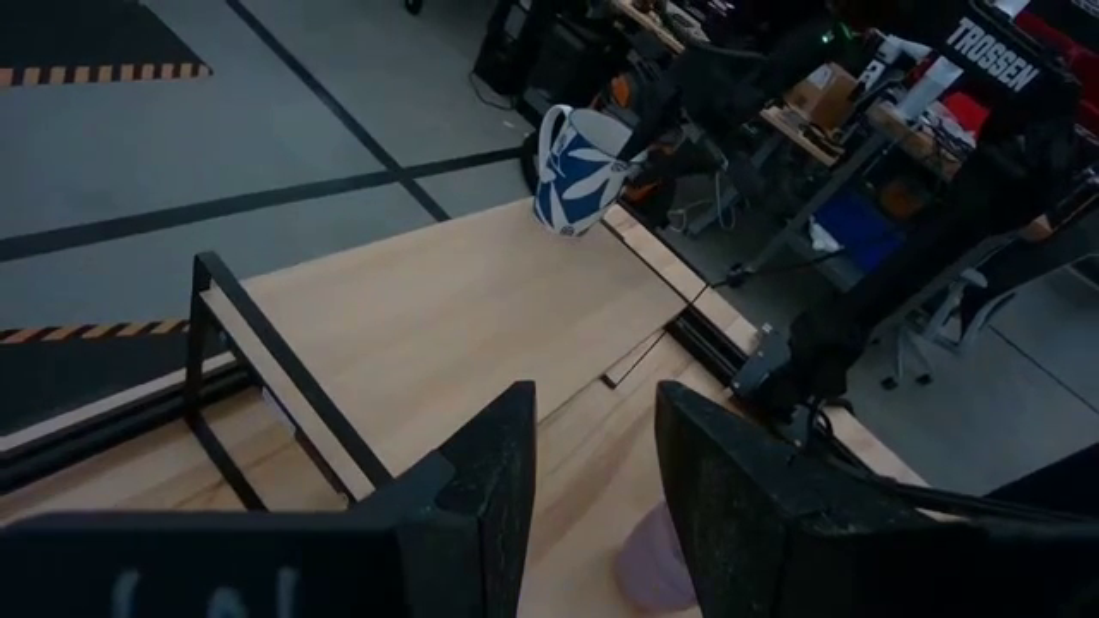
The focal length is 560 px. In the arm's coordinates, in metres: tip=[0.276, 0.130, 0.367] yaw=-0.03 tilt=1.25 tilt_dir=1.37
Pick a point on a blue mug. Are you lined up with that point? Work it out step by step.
Blue mug: at (581, 170)
Going straight down, the gripper lands: below the image
Error right in the image ≈ 0.080 m
Error up in the image ≈ 0.411 m
Image right, in the arm's axes = (cos(yaw), sin(yaw)) = (cos(-0.03), sin(-0.03)) = (1.000, -0.030)
Image up, in the arm's axes = (-sin(yaw), cos(yaw)) = (0.030, 1.000)
Move = error right × image right + error up × image up = 0.080 × (1.000, -0.030) + 0.411 × (0.030, 1.000) = (0.092, 0.409) m
Target = tip + move = (0.276, 0.130) + (0.092, 0.409) = (0.368, 0.539) m
Distance to move = √(0.092² + 0.409²) = 0.419 m
Lined up (within 0.02 m)? 0.419 ≥ 0.02, so no
